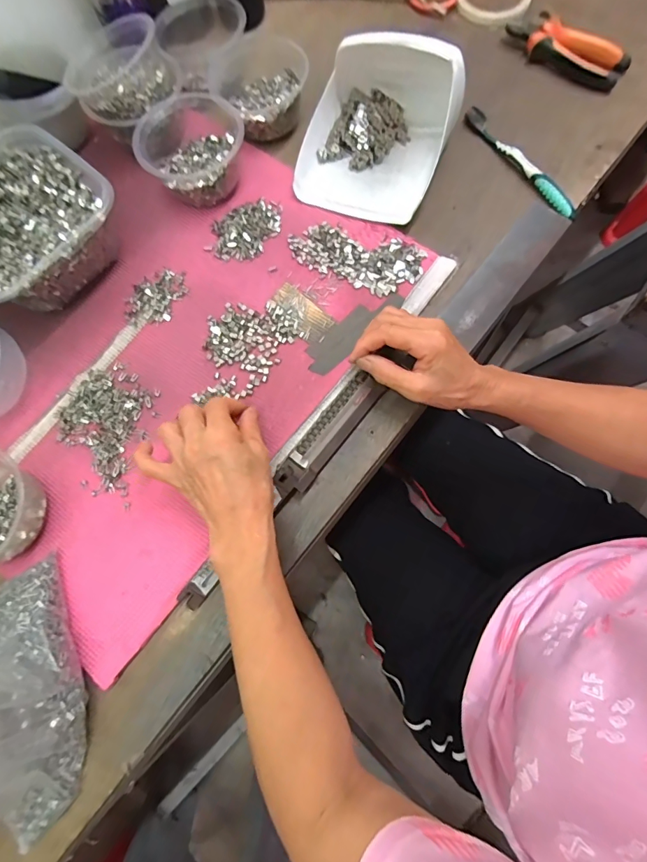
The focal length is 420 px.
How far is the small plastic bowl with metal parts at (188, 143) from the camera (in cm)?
47.1
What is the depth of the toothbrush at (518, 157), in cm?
47.8
